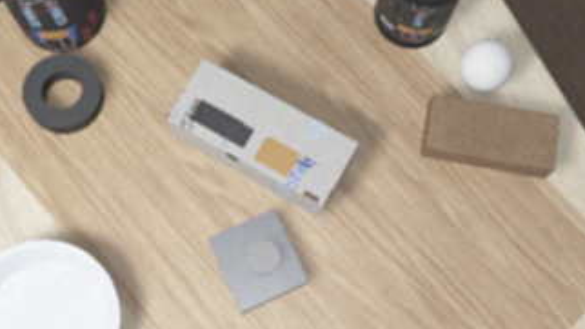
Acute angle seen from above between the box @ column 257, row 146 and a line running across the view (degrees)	30
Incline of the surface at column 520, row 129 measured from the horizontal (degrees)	0
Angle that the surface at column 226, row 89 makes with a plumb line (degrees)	90
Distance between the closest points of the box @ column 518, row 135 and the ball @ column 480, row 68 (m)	0.014
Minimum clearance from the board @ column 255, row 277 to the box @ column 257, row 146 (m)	0.013
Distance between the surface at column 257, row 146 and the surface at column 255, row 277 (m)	0.100
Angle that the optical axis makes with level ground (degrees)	74
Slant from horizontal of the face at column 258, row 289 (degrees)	1
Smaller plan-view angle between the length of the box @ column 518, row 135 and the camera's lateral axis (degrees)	10
